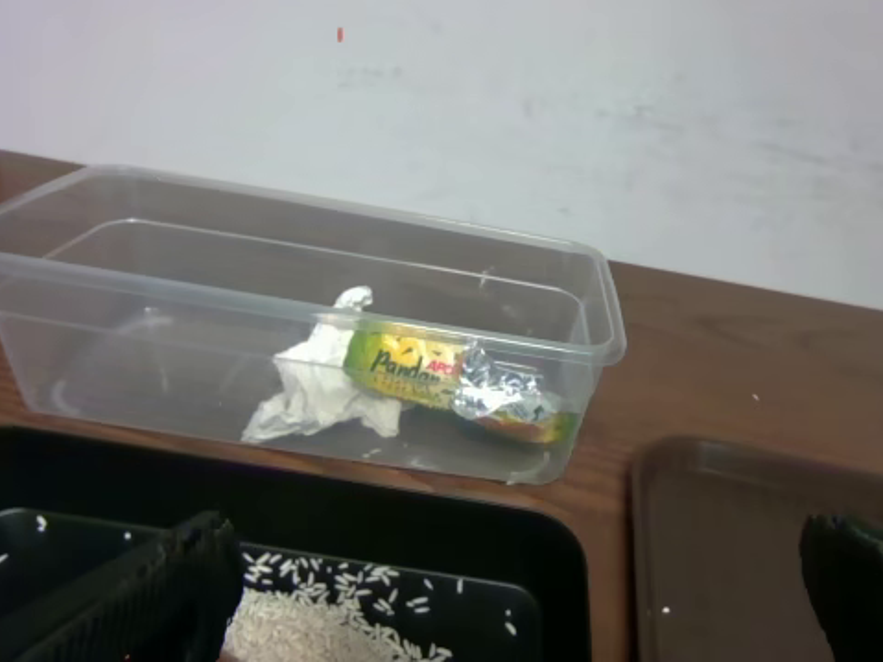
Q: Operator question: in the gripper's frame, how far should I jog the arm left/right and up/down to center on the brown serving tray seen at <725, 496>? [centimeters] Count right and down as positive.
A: (+12, +17)
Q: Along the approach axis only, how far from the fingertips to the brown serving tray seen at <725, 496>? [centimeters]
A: 20
